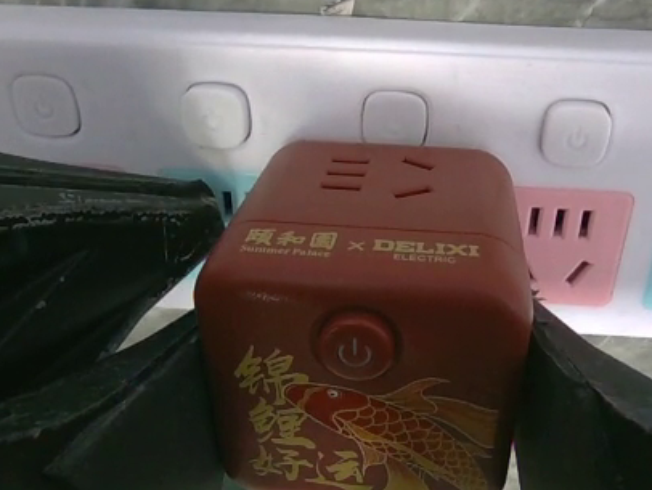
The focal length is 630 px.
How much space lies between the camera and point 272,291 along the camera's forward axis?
10.4 centimetres

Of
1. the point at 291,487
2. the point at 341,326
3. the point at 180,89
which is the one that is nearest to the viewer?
the point at 341,326

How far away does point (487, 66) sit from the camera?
0.441ft

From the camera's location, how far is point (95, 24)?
0.147 m

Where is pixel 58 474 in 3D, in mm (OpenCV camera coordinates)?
(-28, 24, 71)

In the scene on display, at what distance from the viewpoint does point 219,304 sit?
107 millimetres

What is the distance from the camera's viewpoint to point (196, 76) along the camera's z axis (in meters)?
0.147

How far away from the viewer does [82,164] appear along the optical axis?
0.535 feet

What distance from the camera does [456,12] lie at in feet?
0.520

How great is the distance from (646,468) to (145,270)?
0.363 feet

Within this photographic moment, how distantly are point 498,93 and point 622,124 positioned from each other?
0.029m

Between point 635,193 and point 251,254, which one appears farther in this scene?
point 635,193

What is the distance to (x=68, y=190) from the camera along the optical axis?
127mm

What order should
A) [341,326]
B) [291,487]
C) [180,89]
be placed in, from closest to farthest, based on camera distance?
[341,326]
[291,487]
[180,89]

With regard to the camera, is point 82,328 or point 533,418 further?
point 82,328

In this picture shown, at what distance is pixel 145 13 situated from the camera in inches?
6.02

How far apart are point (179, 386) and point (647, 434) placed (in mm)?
72

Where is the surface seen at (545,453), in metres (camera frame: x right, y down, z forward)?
(0.036, 0.035, 0.102)

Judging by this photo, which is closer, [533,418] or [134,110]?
[533,418]

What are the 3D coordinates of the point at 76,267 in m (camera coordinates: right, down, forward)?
(-0.048, 0.004, 0.128)

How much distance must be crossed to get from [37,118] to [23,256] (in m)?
0.054

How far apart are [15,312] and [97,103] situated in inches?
2.19
